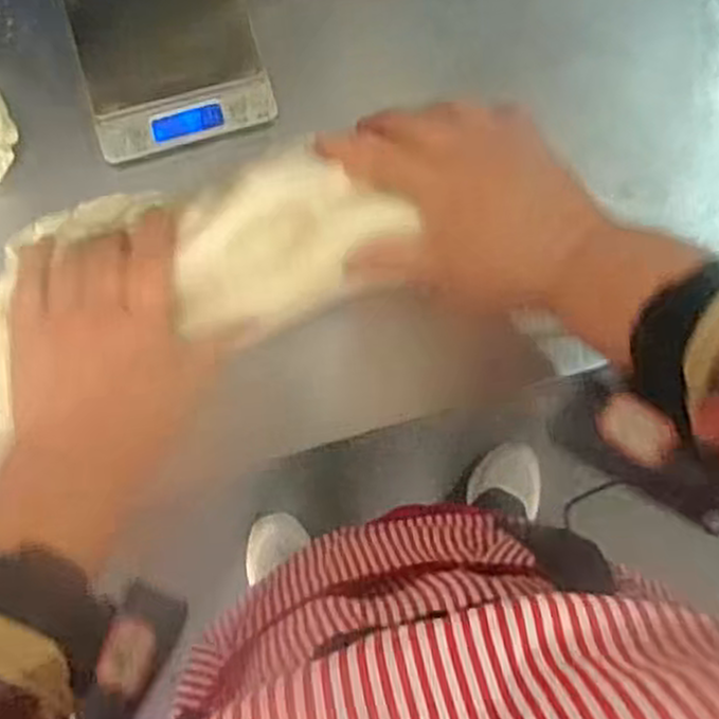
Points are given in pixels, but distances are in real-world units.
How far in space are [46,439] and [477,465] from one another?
948 millimetres

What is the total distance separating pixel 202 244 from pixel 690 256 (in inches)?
8.74

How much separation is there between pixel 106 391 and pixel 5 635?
0.11 m

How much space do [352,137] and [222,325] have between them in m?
0.12

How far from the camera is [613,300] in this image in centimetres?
39.2

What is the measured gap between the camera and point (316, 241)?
422 mm

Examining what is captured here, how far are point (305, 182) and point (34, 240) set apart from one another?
0.15m

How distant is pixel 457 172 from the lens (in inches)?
16.74

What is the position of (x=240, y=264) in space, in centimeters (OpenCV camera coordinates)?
(-6.1, -4.9, 41.3)

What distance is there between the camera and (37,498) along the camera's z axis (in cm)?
36.2

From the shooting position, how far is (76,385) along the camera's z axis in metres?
0.38

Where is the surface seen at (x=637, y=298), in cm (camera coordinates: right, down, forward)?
(11.9, -2.9, 38.8)

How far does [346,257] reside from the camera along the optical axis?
427 mm

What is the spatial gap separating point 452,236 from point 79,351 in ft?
0.62

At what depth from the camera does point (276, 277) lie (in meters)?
0.42

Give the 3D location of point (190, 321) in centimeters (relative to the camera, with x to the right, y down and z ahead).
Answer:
(-8.6, -2.0, 40.9)

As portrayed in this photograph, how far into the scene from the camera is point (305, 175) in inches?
16.26

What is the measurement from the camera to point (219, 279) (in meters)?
0.41
